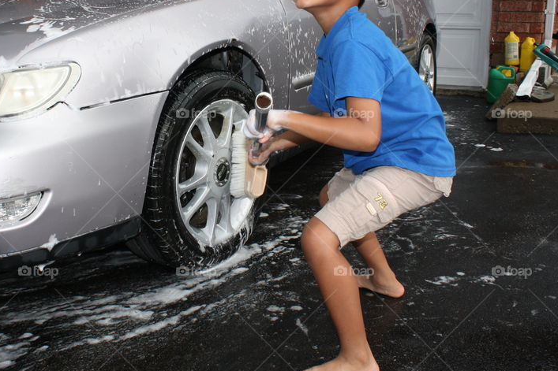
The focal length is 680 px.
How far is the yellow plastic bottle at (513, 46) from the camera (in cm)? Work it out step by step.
Opposite edges: (511, 31), (511, 66)
Real size ≈ 33.3 cm
Size in the image = 66 − 31 = 35 px
Depth = focal length × real size ÷ size in the image = 680 × 33.3 ÷ 35 = 647.0 cm
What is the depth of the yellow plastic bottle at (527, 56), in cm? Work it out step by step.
Opposite edges: (527, 36), (525, 72)
Real size ≈ 33.4 cm
Size in the image = √((527 − 525)² + (72 − 36)²) = 36 px
Depth = focal length × real size ÷ size in the image = 680 × 33.4 ÷ 36 = 630.9 cm
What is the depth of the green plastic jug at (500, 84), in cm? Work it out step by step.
Opposite edges: (493, 67), (493, 104)
Real size ≈ 33.2 cm
Size in the image = 104 − 67 = 37 px
Depth = focal length × real size ÷ size in the image = 680 × 33.2 ÷ 37 = 610.2 cm
